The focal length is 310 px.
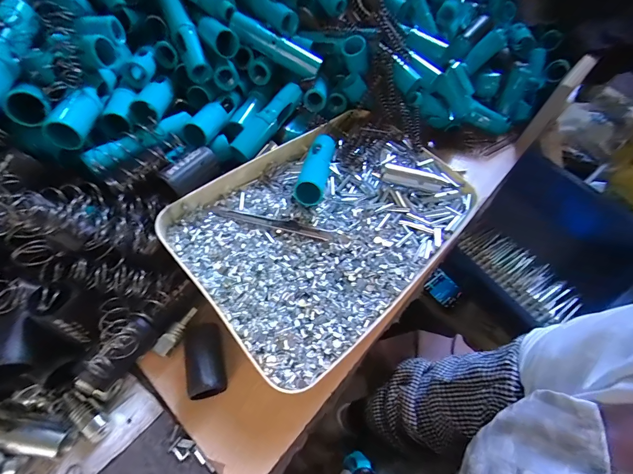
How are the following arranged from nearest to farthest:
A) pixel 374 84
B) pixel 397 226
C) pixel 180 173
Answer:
pixel 180 173 < pixel 397 226 < pixel 374 84

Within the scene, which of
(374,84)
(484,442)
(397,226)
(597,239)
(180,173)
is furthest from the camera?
(597,239)

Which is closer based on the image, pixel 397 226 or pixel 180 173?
pixel 180 173

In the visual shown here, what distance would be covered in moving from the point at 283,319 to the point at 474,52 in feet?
1.52

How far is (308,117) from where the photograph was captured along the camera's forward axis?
1.298 feet

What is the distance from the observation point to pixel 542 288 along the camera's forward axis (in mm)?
610

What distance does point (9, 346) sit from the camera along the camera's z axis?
0.23 m

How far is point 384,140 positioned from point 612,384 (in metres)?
0.32

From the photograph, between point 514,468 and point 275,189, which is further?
point 275,189

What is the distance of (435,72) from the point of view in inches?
16.45

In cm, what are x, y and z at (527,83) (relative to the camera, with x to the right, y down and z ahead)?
(33.1, -24.1, 48.2)

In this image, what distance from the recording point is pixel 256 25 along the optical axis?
0.39 metres

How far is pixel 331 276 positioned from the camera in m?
0.31

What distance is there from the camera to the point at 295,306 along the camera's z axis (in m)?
0.28

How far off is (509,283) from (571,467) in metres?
0.49

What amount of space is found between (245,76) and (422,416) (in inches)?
19.27

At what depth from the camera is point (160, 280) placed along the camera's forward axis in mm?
296

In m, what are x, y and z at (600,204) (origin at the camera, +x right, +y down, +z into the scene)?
(0.548, -0.063, 0.592)

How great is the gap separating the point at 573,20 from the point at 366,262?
621 mm

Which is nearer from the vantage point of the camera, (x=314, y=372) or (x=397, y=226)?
(x=314, y=372)

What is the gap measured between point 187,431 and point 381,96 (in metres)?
0.43

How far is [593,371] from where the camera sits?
0.670ft

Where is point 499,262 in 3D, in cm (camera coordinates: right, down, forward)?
(38.6, 5.5, 64.6)
